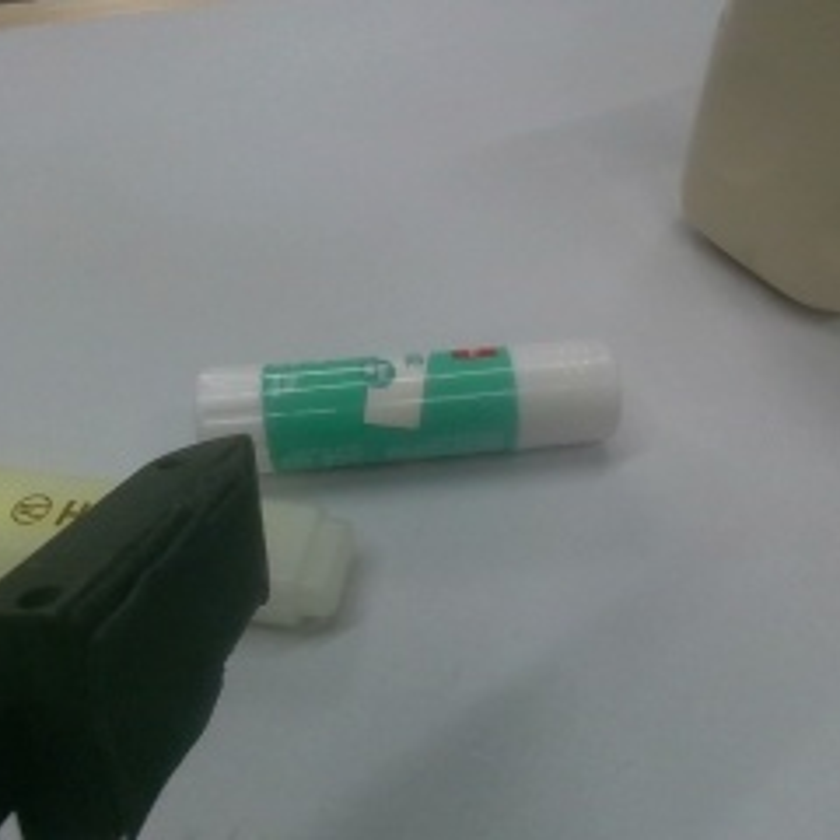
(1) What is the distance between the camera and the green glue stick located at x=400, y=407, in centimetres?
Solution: 17 centimetres
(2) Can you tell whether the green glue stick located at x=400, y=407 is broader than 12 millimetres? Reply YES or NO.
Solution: YES
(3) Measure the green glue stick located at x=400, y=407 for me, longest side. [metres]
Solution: 0.09 metres
